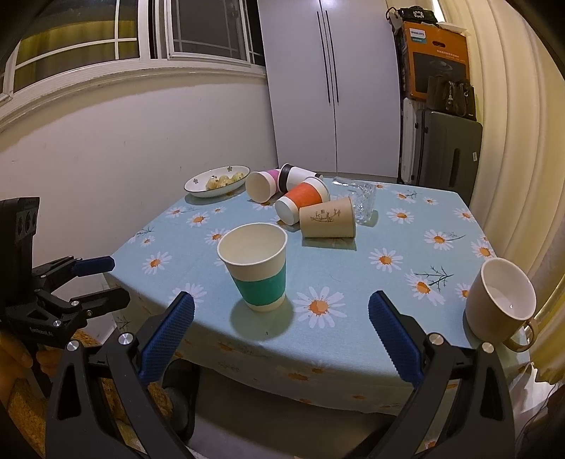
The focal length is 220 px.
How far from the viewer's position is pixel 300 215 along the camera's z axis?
34.8cm

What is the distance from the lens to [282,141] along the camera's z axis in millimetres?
1669

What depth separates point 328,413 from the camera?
424mm

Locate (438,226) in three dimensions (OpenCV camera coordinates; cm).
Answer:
(31.5, -1.6, 34.8)

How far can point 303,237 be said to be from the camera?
37.9 centimetres

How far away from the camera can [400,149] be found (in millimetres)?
1363

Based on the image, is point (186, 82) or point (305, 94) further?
point (305, 94)

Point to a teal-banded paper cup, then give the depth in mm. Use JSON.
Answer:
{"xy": [256, 263], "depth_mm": 201}

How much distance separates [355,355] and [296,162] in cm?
171.1

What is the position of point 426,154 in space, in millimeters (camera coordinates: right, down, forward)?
(801, -443, 930)

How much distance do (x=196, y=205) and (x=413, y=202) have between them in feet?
1.803

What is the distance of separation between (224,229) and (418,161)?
1.218 metres

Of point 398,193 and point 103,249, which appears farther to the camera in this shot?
point 103,249

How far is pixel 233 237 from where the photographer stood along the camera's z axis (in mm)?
250

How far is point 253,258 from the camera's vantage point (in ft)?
0.852

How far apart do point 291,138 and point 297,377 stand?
5.564 feet

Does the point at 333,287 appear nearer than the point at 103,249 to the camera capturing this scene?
Yes

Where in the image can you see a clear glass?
(364, 200)

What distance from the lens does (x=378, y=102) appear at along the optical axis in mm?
1221

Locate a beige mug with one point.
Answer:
(500, 304)
